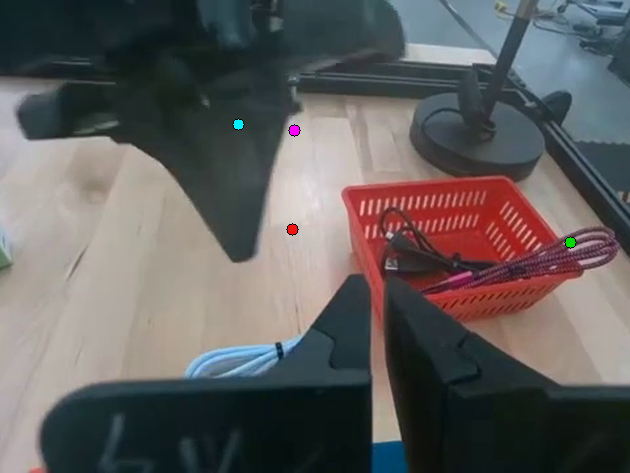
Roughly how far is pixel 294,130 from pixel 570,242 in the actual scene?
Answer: From pixel 294,130 to pixel 570,242 it is 0.309 m.
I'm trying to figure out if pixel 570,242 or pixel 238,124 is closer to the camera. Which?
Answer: Comparing pixel 570,242 and pixel 238,124, the smaller distance from the camera belongs to pixel 238,124.
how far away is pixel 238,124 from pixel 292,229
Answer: The estimated distance from pixel 238,124 to pixel 292,229 is 0.192 m.
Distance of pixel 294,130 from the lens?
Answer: From where the picture was taken, pixel 294,130 is about 0.487 m away.
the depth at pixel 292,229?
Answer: From where the picture was taken, pixel 292,229 is about 0.376 m away.
